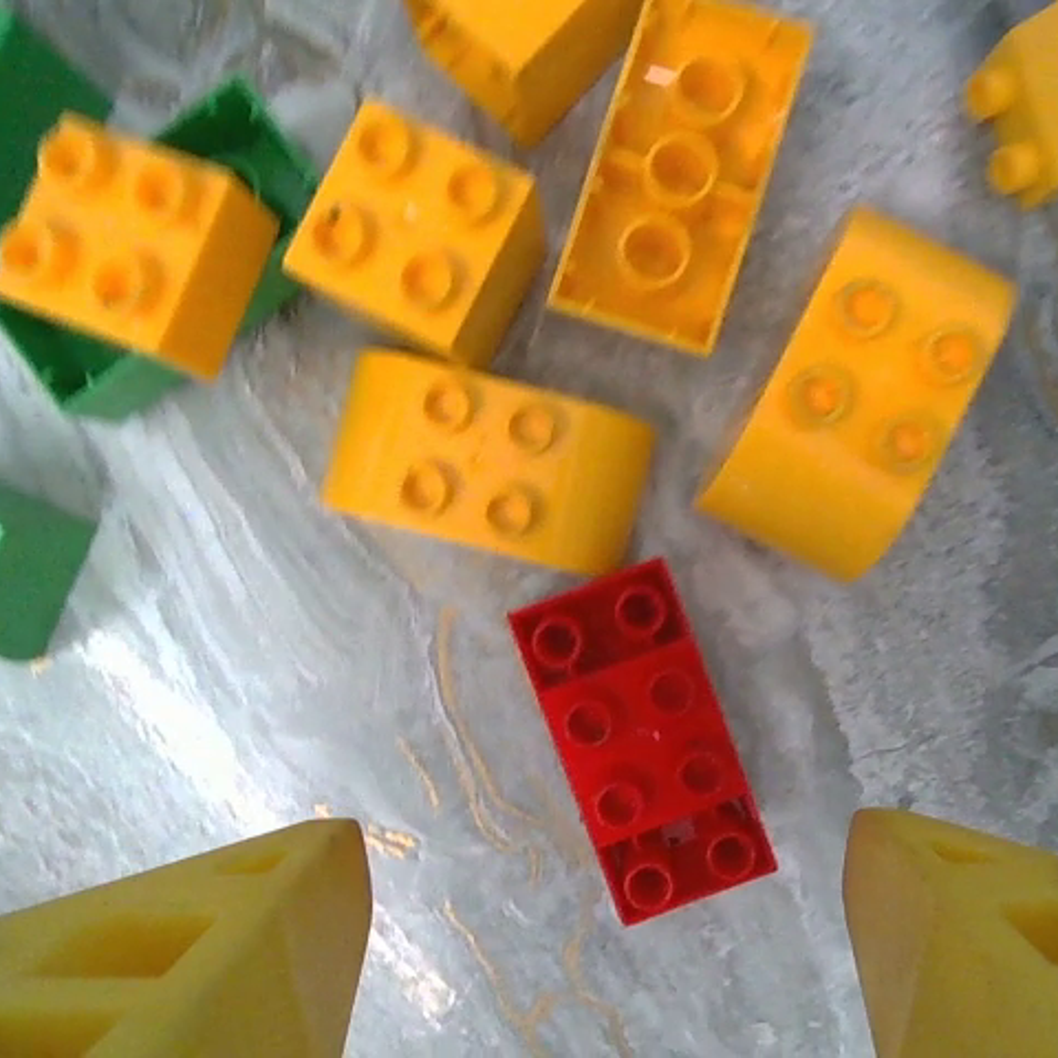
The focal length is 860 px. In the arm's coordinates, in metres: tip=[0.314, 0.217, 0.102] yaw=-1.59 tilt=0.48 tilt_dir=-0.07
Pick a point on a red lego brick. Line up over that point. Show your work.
Red lego brick: pixel (576, 633)
Where the gripper would land: (598, 734)
Error right in the picture ≈ -0.003 m
Error up in the picture ≈ 0.019 m
Picture right, in the arm's axes = (cos(yaw), sin(yaw)) = (cos(-1.59), sin(-1.59)) = (-0.019, -1.000)
Picture up, in the arm's axes = (-sin(yaw), cos(yaw)) = (1.000, -0.019)
Move = error right × picture right + error up × picture up = -0.003 × (-0.019, -1.000) + 0.019 × (1.000, -0.019) = (0.019, 0.003) m
New position = tip + move = (0.314, 0.217) + (0.019, 0.003) = (0.333, 0.220) m
Length of the move = √(0.019² + 0.003²) = 0.019 m
Lined up already (within 0.02 m)? 0.019 < 0.02, so yes
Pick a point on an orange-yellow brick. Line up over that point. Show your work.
Orange-yellow brick: pixel (825, 474)
Where the gripper would land: (598, 734)
Error right in the picture ≈ 0.038 m
Error up in the picture ≈ 0.045 m
Picture right, in the arm's axes = (cos(yaw), sin(yaw)) = (cos(-1.59), sin(-1.59)) = (-0.019, -1.000)
Picture up, in the arm's axes = (-sin(yaw), cos(yaw)) = (1.000, -0.019)
Move = error right × picture right + error up × picture up = 0.038 × (-0.019, -1.000) + 0.045 × (1.000, -0.019) = (0.044, -0.039) m
New position = tip + move = (0.314, 0.217) + (0.044, -0.039) = (0.358, 0.178) m
Length of the move = √(0.044² + (-0.039)²) = 0.059 m
Lined up already (within 0.02 m)? 0.059 ≥ 0.02, so no
